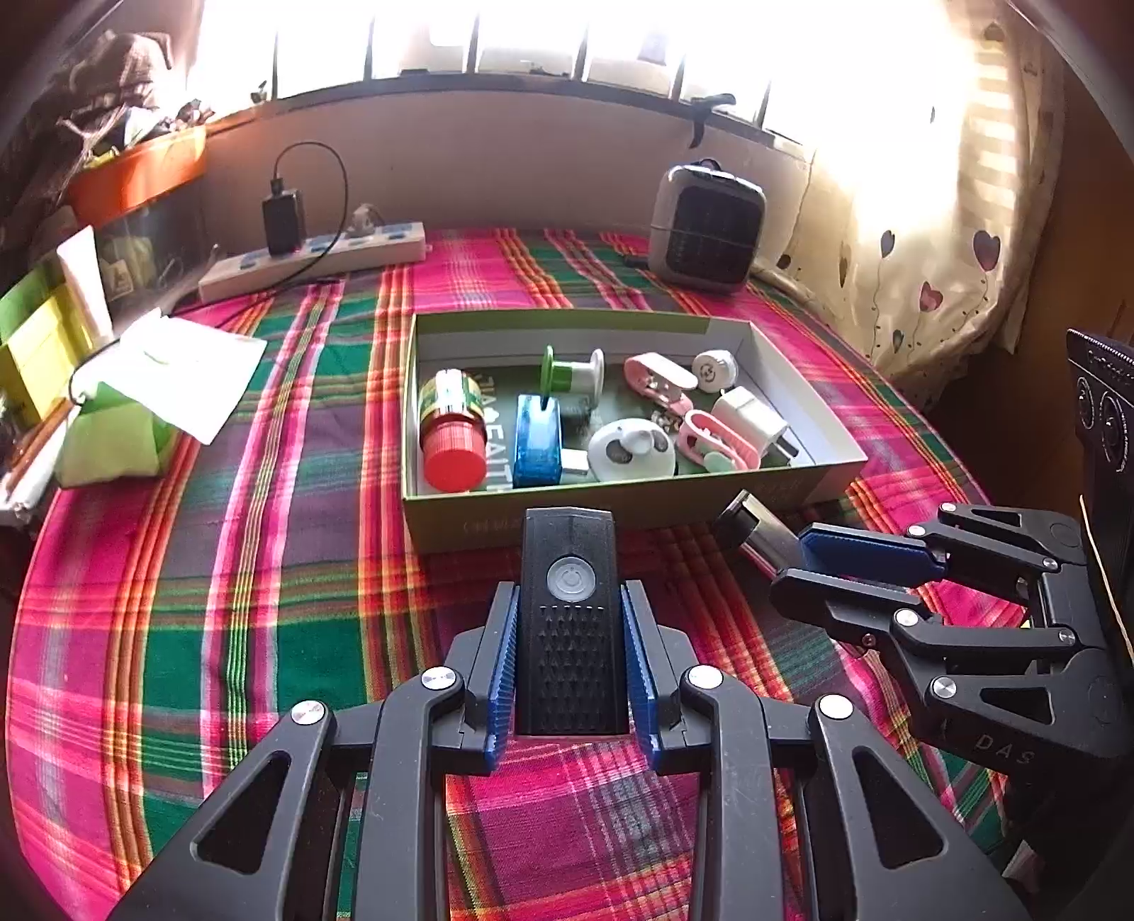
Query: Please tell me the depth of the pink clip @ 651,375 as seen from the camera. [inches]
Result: 10.2 in.
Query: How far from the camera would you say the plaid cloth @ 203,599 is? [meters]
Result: 0.137 m from the camera.
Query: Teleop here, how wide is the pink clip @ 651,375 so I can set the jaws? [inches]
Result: 1.1 in
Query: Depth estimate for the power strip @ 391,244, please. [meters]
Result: Depth: 0.363 m.
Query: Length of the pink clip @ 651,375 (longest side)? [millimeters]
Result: Somewhere around 45 mm.
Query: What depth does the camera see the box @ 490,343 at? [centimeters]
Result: Maybe 26.5 cm.
